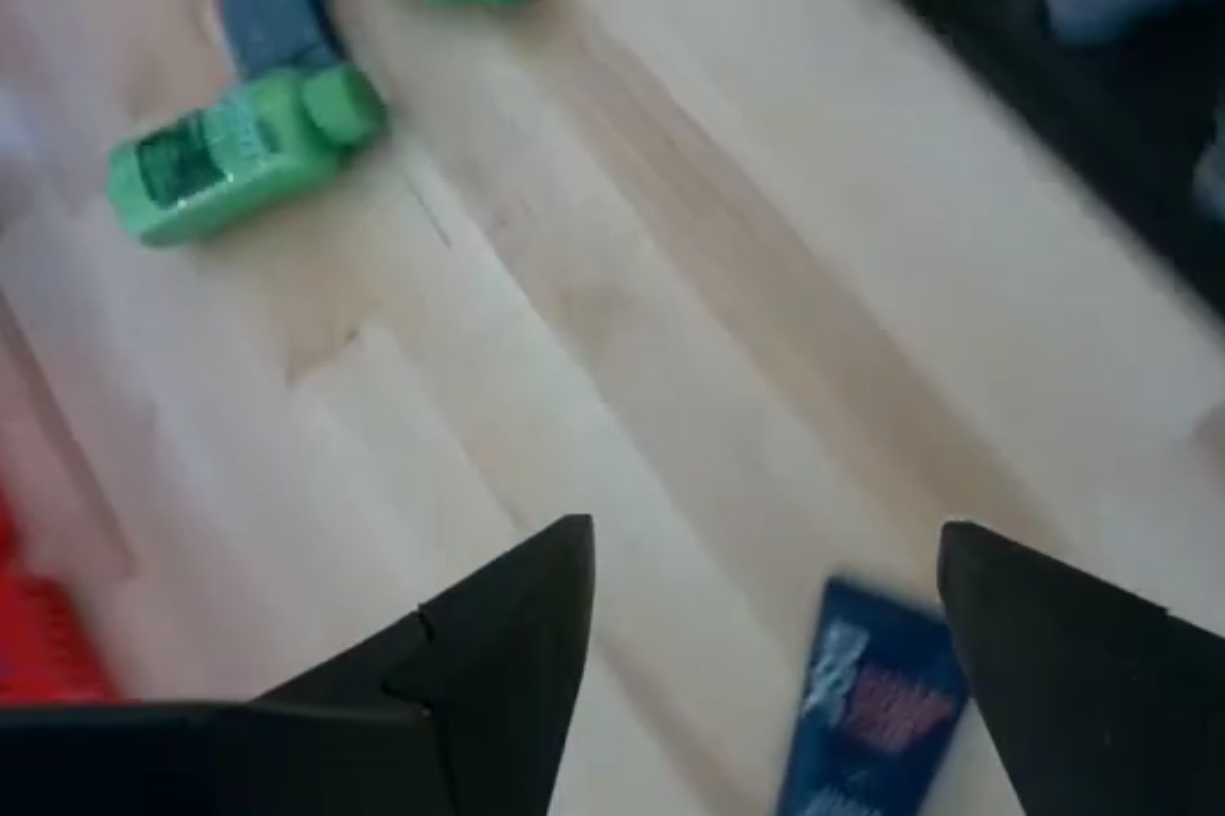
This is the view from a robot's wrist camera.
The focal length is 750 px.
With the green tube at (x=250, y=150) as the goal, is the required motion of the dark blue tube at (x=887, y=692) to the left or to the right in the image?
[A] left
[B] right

A

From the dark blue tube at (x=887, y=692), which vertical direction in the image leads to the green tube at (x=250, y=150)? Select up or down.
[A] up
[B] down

A

